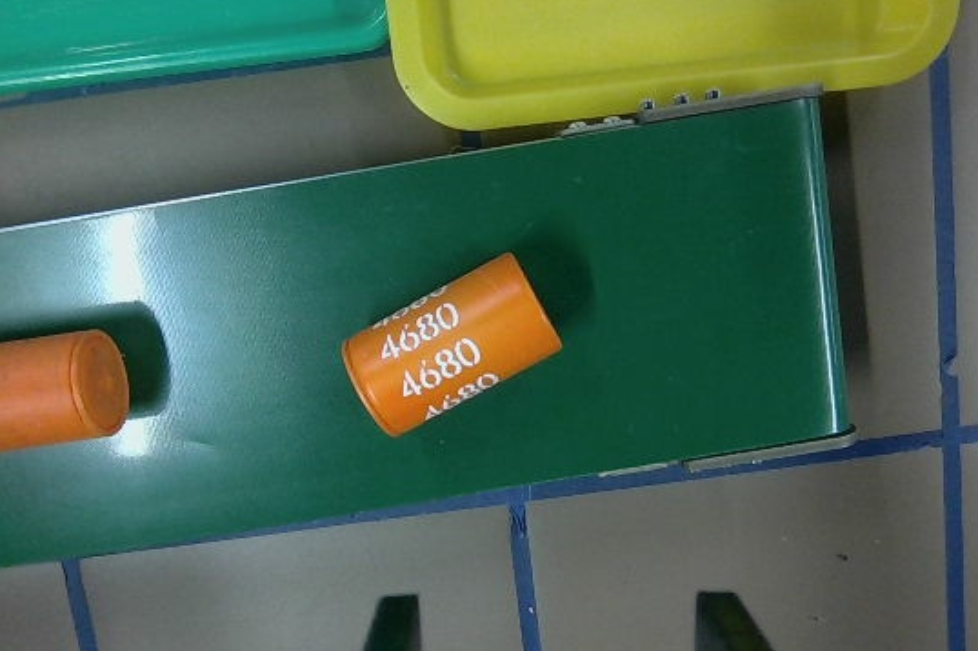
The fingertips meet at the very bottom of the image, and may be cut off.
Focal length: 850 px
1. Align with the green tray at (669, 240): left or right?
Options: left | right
right
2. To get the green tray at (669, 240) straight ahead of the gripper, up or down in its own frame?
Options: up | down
up
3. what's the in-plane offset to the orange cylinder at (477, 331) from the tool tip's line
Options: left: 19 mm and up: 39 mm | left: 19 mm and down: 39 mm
left: 19 mm and up: 39 mm
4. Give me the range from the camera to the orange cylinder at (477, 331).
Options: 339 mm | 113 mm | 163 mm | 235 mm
339 mm
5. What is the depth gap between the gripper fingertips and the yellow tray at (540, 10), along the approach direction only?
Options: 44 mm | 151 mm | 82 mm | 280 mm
280 mm
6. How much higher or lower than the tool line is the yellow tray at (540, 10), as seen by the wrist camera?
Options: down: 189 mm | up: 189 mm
up: 189 mm
